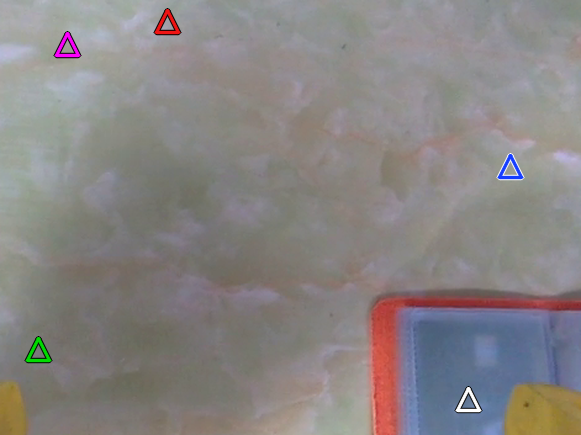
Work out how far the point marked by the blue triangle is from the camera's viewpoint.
211 mm
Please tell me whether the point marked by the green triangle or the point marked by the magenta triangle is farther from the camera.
the point marked by the magenta triangle
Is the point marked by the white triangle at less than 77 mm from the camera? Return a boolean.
false
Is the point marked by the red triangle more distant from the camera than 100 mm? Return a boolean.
true
